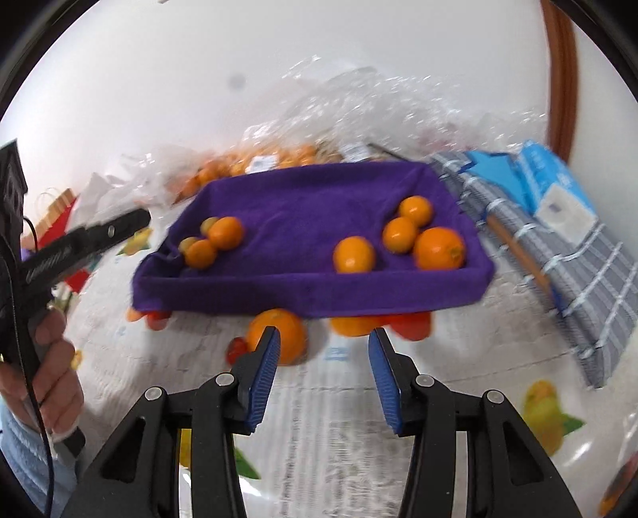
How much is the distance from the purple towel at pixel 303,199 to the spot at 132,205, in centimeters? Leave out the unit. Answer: 31.6
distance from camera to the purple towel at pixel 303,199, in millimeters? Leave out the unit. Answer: 316
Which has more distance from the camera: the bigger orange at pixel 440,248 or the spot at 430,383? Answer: bigger orange at pixel 440,248
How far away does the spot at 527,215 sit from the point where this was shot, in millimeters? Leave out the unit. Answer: 197
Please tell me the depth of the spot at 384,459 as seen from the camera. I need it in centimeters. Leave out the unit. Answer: 11.4
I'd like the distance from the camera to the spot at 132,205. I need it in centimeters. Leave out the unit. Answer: 32.9
